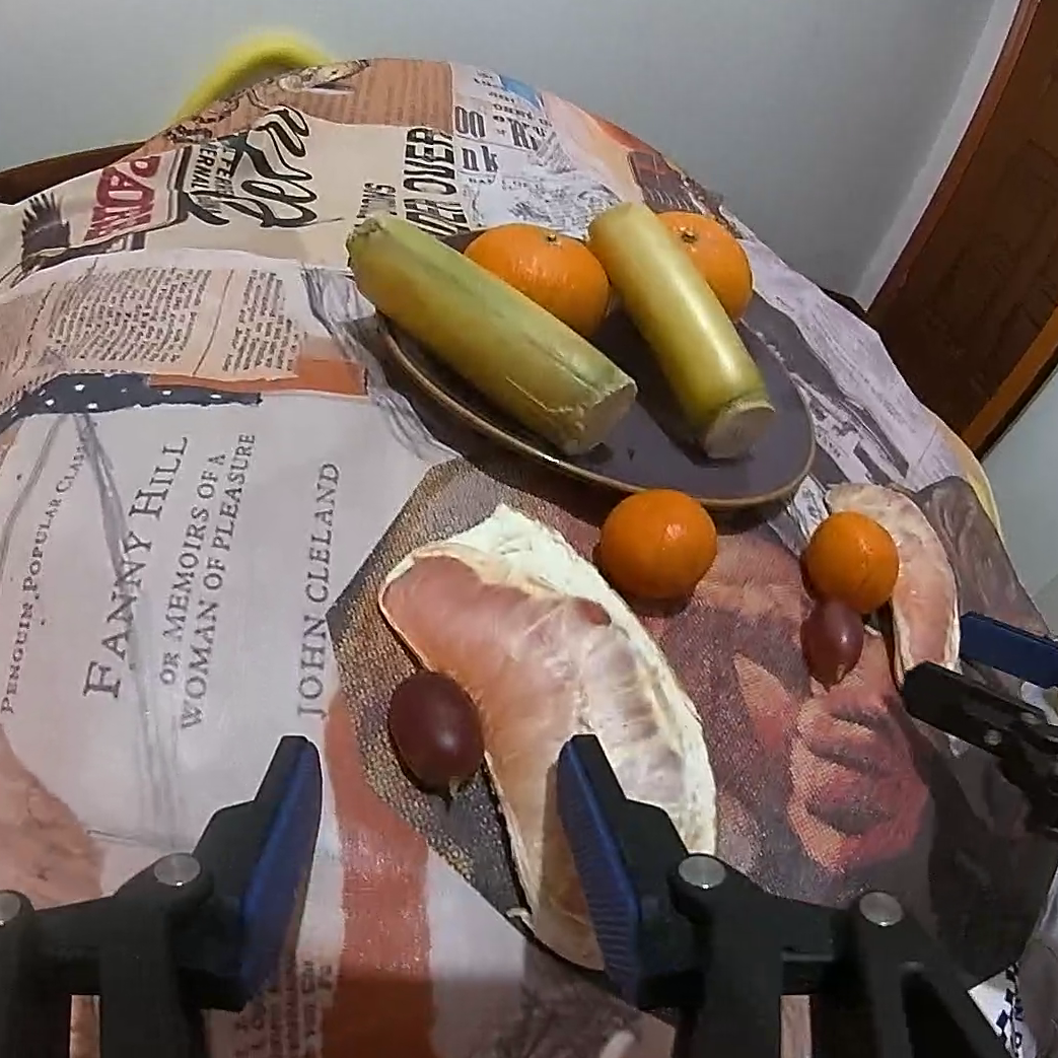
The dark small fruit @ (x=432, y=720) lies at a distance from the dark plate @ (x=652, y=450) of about 147 millimetres.
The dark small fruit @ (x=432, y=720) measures 20 millimetres across.
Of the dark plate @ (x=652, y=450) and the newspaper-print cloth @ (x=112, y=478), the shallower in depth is the newspaper-print cloth.
